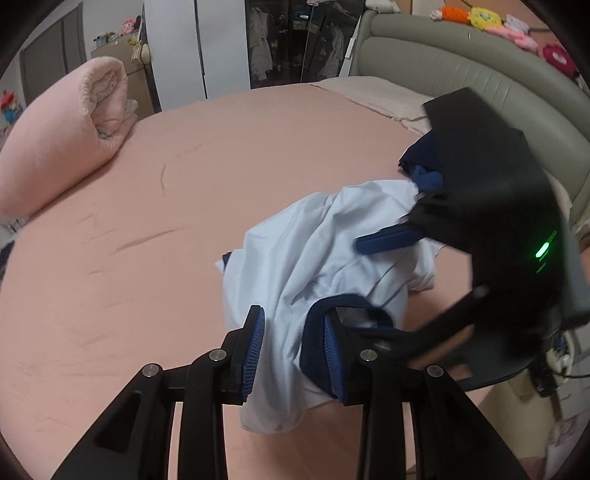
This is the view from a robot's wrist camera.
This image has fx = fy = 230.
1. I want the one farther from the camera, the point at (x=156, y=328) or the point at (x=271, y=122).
The point at (x=271, y=122)
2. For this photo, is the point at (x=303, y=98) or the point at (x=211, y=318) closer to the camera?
The point at (x=211, y=318)
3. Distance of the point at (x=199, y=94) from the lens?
56.3 inches
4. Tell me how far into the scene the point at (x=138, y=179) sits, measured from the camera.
18.2 inches
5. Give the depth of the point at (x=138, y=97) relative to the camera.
48.8 inches
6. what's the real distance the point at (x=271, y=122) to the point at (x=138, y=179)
16.9 inches
